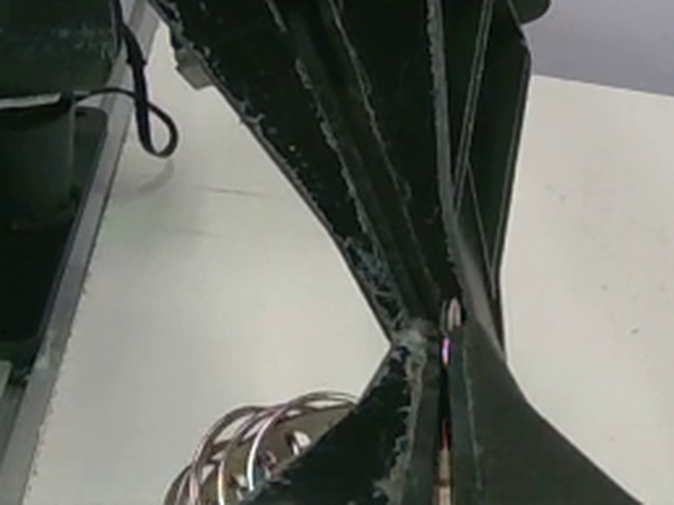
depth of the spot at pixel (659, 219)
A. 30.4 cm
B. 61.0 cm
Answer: B
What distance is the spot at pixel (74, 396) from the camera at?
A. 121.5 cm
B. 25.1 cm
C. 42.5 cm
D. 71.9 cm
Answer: C
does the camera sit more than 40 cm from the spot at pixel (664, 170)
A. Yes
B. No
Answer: A
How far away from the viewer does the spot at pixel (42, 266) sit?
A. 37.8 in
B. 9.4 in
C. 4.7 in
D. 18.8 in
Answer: D
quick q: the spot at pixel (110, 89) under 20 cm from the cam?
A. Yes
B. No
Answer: B
